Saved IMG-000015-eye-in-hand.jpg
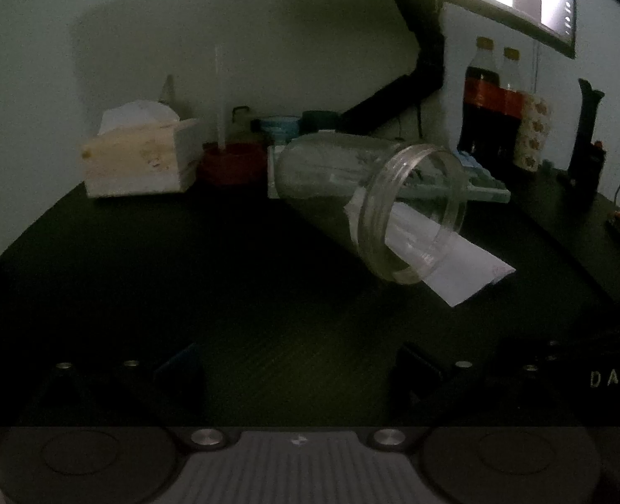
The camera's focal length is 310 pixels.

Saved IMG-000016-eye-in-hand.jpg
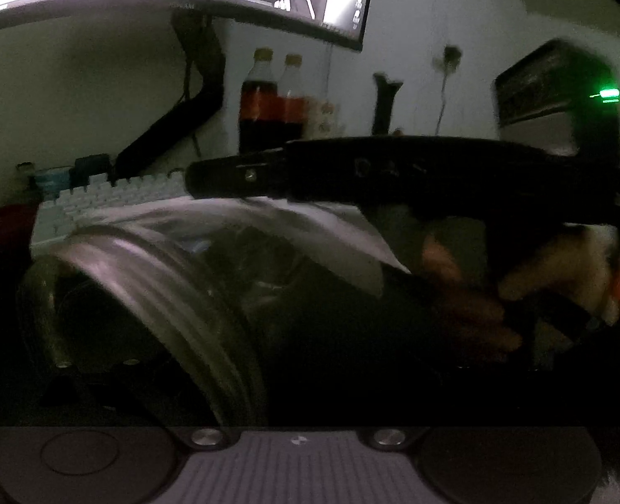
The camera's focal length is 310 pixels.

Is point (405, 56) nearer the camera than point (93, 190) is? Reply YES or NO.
NO.
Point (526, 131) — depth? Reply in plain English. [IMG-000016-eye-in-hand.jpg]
The distance from the camera to point (526, 131) is 11.7 cm.
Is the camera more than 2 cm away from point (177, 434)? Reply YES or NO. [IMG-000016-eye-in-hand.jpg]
YES.
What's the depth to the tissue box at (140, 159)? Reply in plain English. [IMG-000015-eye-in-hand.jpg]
From where the picture was taken, the tissue box at (140, 159) is about 31.1 cm away.
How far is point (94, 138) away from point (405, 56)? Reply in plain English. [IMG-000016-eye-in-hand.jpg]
A string stretched from point (94, 138) to point (405, 56) would measure 93.7 cm.
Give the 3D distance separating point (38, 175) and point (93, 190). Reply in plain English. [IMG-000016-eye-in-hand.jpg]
The 3D distance between point (38, 175) and point (93, 190) comes to 12.3 cm.
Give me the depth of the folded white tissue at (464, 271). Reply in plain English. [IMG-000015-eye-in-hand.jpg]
The folded white tissue at (464, 271) is at a depth of 21.4 cm.
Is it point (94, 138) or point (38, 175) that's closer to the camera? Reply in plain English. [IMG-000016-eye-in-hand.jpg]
Between point (94, 138) and point (38, 175), the one closer to the camera is point (38, 175).
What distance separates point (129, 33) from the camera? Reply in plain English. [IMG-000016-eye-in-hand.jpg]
From the lens, point (129, 33) is about 39.0 cm away.
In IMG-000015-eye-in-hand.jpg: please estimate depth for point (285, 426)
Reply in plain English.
The distance between the lens and point (285, 426) is 12.3 cm.
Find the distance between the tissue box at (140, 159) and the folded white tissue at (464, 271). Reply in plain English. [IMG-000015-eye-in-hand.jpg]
The tissue box at (140, 159) and the folded white tissue at (464, 271) are 34.9 cm apart.
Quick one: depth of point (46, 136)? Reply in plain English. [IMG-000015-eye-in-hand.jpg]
Seen from the camera, point (46, 136) lies at a depth of 47.8 cm.
